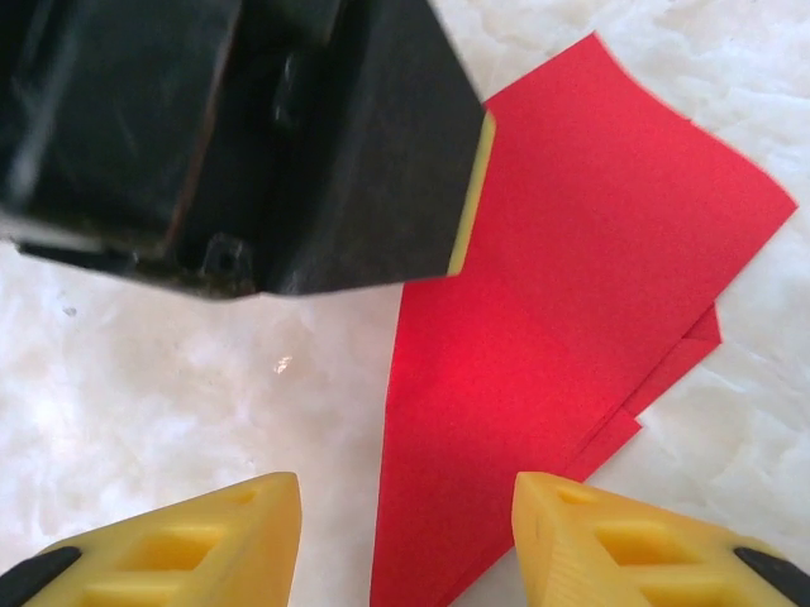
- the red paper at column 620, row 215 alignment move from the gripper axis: 2.9 in to the right; 1.0 in up
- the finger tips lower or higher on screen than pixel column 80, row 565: higher
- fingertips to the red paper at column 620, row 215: 5.0 in
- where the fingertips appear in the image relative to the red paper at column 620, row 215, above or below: below
